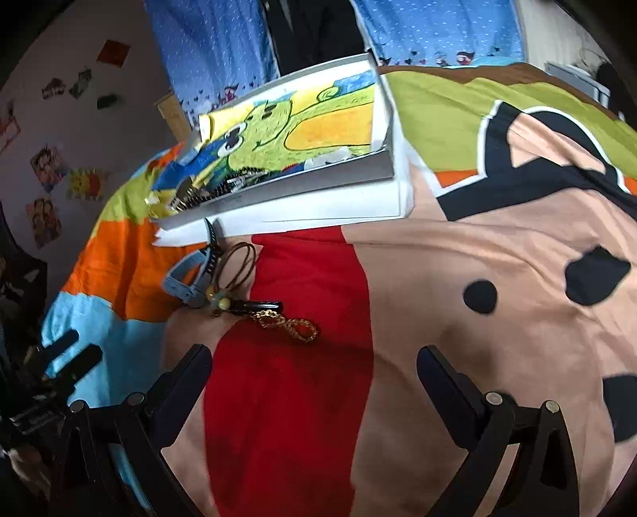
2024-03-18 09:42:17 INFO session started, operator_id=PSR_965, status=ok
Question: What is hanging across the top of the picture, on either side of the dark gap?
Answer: Blue patterned curtains

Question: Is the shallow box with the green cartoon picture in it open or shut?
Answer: Open

Question: Range to point column 377, row 231? Reply in plain English.
Answer: Point column 377, row 231 appears at a camera distance of 8.3 in.

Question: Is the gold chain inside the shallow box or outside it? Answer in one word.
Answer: Outside

Question: Estimate how far from the lens the shallow grey tray at column 287, row 187 is. Reply in plain English.
Answer: The z-distance from the camera to the shallow grey tray at column 287, row 187 is 8.8 in.

Question: Judge whether the point at column 259, row 306 lies more than 20 in away from the camera.
Answer: No

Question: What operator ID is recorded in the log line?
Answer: The operator ID recorded is PSR_965.

